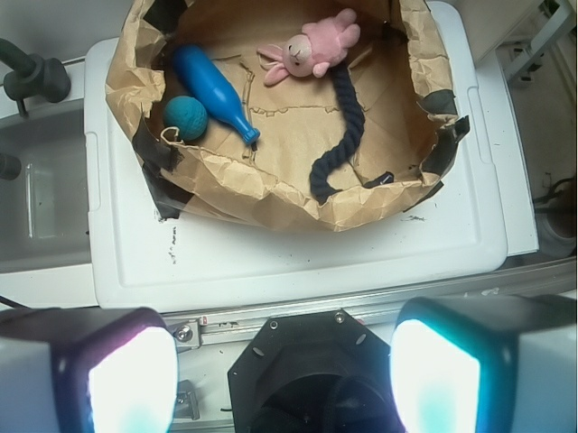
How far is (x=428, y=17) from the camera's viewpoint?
20.3 centimetres

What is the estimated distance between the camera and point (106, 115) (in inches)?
12.39

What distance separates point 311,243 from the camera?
301mm

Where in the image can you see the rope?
(349,143)

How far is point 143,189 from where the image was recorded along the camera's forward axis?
12.16 inches
